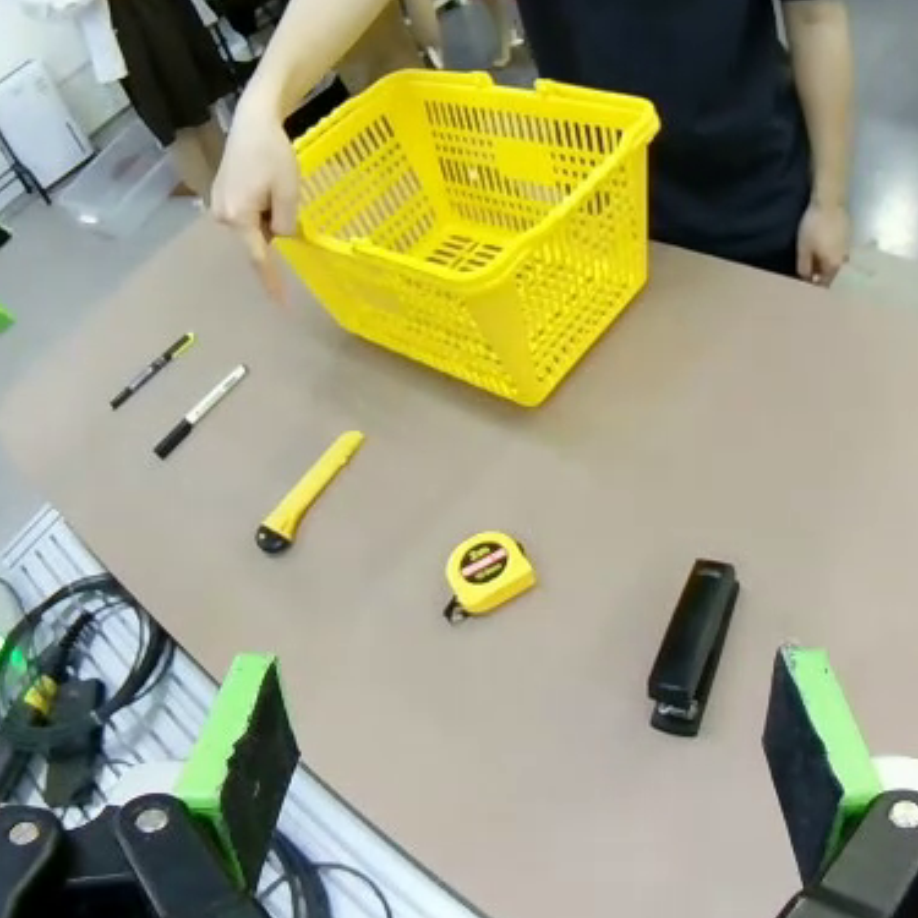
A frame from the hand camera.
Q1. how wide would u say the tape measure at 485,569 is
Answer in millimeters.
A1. 61

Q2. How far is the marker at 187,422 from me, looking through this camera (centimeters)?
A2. 90.7

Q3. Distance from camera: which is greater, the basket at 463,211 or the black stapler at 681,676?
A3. basket

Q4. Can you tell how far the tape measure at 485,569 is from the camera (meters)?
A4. 0.668

